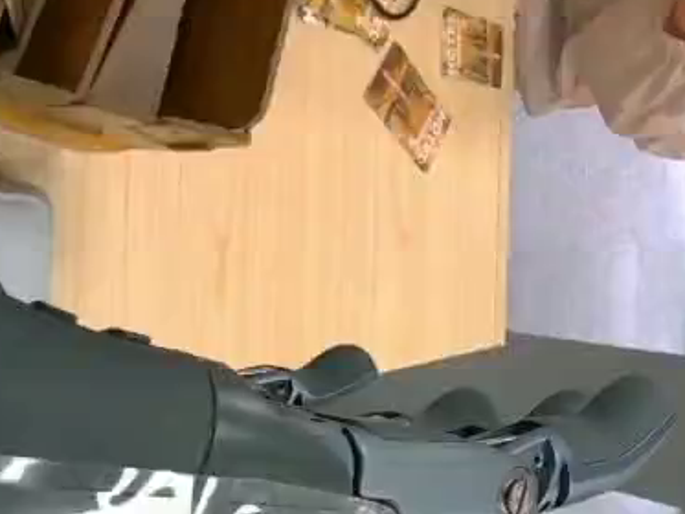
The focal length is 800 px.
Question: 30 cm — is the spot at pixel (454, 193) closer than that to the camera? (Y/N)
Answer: N

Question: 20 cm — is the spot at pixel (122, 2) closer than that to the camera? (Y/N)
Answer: N

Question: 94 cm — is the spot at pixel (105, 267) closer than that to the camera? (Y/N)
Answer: Y

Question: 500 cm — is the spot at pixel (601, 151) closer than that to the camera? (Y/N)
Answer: Y

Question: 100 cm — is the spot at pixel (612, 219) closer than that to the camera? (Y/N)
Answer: N

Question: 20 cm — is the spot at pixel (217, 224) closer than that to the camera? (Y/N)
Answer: N

